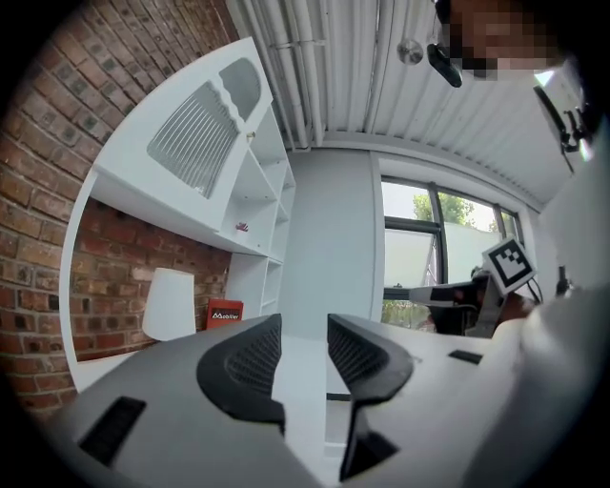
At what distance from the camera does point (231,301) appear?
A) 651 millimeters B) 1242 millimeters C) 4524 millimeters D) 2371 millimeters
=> A
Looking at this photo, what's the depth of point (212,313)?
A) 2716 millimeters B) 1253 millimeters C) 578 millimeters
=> C
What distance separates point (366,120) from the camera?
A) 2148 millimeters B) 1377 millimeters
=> B
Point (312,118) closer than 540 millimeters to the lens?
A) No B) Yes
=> A
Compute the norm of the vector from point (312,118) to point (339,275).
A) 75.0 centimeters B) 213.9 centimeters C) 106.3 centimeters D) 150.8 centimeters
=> D
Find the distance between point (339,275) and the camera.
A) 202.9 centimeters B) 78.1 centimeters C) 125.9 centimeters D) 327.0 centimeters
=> C
